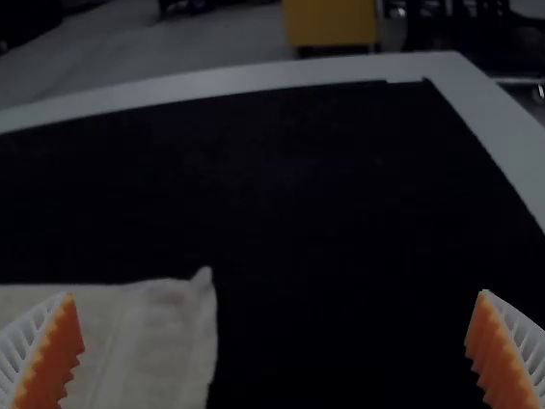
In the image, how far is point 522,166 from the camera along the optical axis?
563 millimetres

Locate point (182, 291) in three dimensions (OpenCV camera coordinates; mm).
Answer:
(-73, 71, 424)

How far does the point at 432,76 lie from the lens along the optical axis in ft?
2.946

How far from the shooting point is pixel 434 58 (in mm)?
1013

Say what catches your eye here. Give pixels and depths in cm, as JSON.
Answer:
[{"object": "towel", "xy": [160, 340], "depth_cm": 37.6}]

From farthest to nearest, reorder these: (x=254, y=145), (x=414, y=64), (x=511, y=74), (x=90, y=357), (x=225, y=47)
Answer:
1. (x=225, y=47)
2. (x=511, y=74)
3. (x=414, y=64)
4. (x=254, y=145)
5. (x=90, y=357)

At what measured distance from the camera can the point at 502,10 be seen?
3434 mm

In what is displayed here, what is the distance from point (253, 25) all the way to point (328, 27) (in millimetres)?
1384

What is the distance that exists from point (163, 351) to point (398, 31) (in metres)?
4.122

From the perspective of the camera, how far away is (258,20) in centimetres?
485.4

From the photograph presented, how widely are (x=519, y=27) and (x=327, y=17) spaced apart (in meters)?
1.534

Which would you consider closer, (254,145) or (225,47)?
(254,145)

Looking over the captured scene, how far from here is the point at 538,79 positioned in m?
2.560

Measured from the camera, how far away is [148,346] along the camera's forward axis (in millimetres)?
370

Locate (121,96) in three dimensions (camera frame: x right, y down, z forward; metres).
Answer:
(-0.306, -0.220, 1.022)

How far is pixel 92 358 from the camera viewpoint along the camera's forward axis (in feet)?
1.195

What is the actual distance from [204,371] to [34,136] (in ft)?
2.267

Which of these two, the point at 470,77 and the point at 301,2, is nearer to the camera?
the point at 470,77
